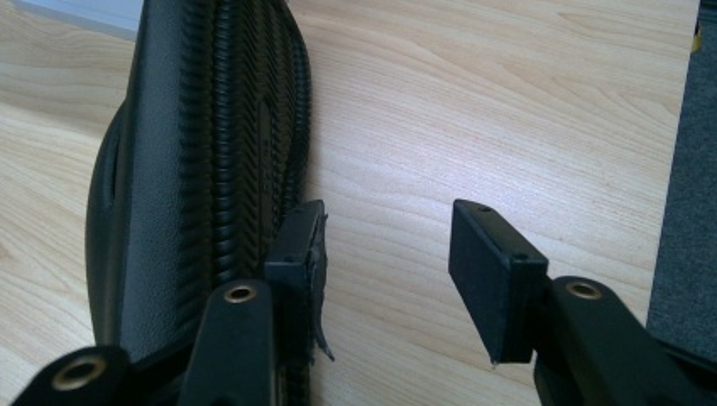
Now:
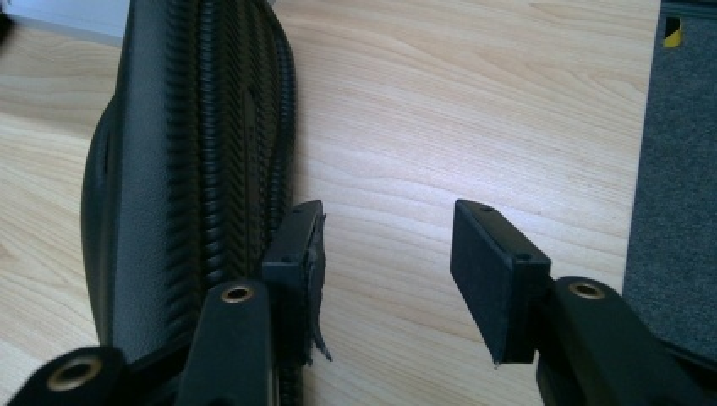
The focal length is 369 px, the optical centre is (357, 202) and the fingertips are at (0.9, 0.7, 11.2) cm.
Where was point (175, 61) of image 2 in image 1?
[191, 61]
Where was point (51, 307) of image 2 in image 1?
[51, 312]
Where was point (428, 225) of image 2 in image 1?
[443, 246]
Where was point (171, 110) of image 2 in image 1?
[185, 115]
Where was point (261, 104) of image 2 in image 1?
[276, 113]
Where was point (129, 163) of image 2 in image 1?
[141, 171]
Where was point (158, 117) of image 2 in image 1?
[171, 122]
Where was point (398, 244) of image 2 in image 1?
[409, 264]
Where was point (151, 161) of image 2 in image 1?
[164, 169]
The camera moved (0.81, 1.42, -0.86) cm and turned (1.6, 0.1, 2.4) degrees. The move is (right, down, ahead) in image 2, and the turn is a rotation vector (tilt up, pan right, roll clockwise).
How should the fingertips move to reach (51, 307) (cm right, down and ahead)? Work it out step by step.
Same point in image 1: (51, 312)
Lens distortion: small
With the camera's turn undone = (51, 312) rotated by (-1.6, -0.1, -2.4) degrees = (52, 336)
Parallax in y = 336 - 307 = 29 px
Pixels from centre = 336 - 202 = 134 px
Depth = (focal length × move down - pixels from centre × move ahead) / parallax = (369 × 1.42 - 134 × (-0.86)) / 29 = (523.98 - (-115.24)) / 29 = 639.22 / 29 = 22.0 cm
Right of the camera ≈ -18.5 cm
Down from the camera ≈ 6.3 cm
From the fingertips = (right, down, depth) - fingertips = (-18.5, 6.3, 22.0) - (0.9, 0.7, 11.2) = (-19.4, 5.6, 10.8) cm
Would closing now pinch that exact spot? no
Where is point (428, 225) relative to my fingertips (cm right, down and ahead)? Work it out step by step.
Same point in image 1: (443, 246)
Lens distortion: small
With the camera's turn undone = (443, 246) rotated by (-1.6, -0.1, -2.4) degrees = (445, 253)
Parallax in y = 253 - 225 = 28 px
Pixels from centre = 253 - 202 = 51 px
Depth = (focal length × move down - pixels from centre × move ahead) / parallax = (369 × 1.42 - 51 × (-0.86)) / 28 = (523.98 - (-43.86)) / 28 = 567.84 / 28 = 20.3 cm
Right of the camera = (x - centre x) × depth / focal length = (428 - 357) × 20.3 / 369 = 3.9 cm
Down from the camera = (y - centre y) × depth / focal length = (225 - 202) × 20.3 / 369 = 1.3 cm
From the fingertips = (right, down, depth) - fingertips = (3.9, 1.3, 20.3) - (0.9, 0.7, 11.2) = (3.0, 0.6, 9.1) cm
Would closing now pinch that exact spot? no
